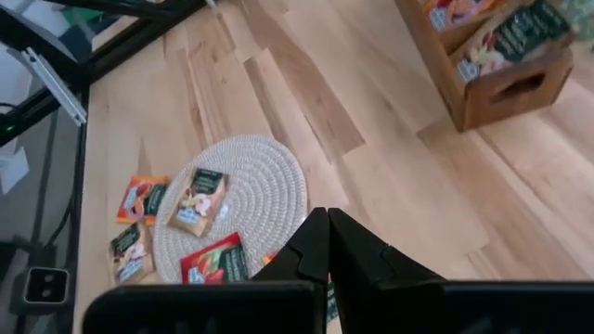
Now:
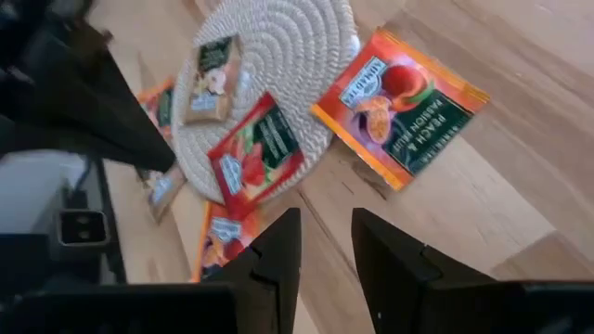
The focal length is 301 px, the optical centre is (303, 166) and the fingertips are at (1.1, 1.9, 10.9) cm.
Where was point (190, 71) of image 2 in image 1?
[183, 183]
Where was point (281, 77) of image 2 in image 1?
[250, 223]
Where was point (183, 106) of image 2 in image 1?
[170, 208]
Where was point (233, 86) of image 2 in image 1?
[214, 214]
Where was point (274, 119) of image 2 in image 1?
[237, 255]
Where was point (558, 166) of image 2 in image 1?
out of view
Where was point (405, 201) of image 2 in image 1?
out of view
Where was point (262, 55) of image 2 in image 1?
[240, 198]
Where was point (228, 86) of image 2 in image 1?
[210, 212]
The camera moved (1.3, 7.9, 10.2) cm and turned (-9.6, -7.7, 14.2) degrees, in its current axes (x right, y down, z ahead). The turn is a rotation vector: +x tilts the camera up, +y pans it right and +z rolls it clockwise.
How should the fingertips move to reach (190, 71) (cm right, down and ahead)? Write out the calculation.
Same point in image 1: (183, 183)
Lens distortion: small
Corrected for the turn = (183, 183) rotated by (9.6, 7.7, -14.2) degrees = (229, 156)
Disparity in y = 156 - 71 = 85 px
Pixels from centre = 156 - 166 = -10 px
Depth = (focal length * move down - pixels from centre * move ahead) / disparity = (301 * 7.9 - (-10) * 10.2) / 85 = (2377.9 - (-102)) / 85 = 2479.9 / 85 = 29.2 cm
Right of the camera = (x - centre x) * depth / focal length = (190 - 303) * 29.2 / 301 = -11.0 cm
Down from the camera = (y - centre y) * depth / focal length = (71 - 166) * 29.2 / 301 = -9.2 cm
From the fingertips = (right, down, depth) - fingertips = (-11.0, -9.2, 29.2) - (1.1, 1.9, 10.9) = (-12.1, -11.1, 18.3) cm
Would the fingertips close on that exact spot? no
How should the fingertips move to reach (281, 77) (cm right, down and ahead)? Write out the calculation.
Same point in image 1: (250, 223)
Lens distortion: small
Corrected for the turn = (250, 223) rotated by (9.6, 7.7, -14.2) degrees = (300, 178)
Disparity in y = 178 - 77 = 101 px
Pixels from centre = 178 - 166 = 12 px
Depth = (focal length * move down - pixels from centre * move ahead) / disparity = (301 * 7.9 - 12 * 10.2) / 101 = (2377.9 - 122.4) / 101 = 2255.5 / 101 = 22.3 cm
Right of the camera = (x - centre x) * depth / focal length = (281 - 303) * 22.3 / 301 = -1.6 cm
Down from the camera = (y - centre y) * depth / focal length = (77 - 166) * 22.3 / 301 = -6.6 cm
From the fingertips = (right, down, depth) - fingertips = (-1.6, -6.6, 22.3) - (1.1, 1.9, 10.9) = (-2.7, -8.5, 11.4) cm
Would the fingertips close on that exact spot? no
